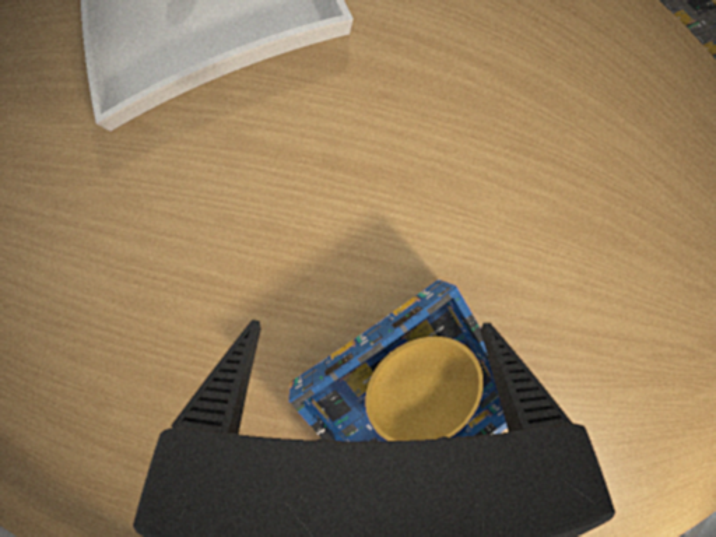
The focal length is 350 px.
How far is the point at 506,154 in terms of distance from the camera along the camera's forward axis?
0.822 ft

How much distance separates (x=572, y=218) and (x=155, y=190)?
0.330 metres

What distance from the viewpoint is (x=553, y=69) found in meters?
0.250

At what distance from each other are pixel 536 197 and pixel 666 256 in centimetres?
20.6

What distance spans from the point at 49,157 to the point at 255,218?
191 millimetres

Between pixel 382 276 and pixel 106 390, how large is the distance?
0.239 metres

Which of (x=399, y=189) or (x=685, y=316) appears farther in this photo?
(x=685, y=316)

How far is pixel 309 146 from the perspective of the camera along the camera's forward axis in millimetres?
230

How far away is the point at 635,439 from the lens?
12.30 inches

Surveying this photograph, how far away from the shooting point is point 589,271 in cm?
27.2

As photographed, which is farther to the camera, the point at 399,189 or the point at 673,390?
the point at 673,390

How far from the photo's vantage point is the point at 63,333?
0.705 feet

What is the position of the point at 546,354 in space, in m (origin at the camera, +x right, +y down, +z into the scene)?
(0.164, 0.075, 0.273)

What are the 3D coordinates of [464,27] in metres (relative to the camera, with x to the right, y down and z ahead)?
(0.088, -0.199, 0.236)

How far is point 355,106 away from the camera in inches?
9.13

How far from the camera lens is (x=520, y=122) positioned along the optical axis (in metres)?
0.250

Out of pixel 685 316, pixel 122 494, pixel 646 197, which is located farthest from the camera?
pixel 685 316
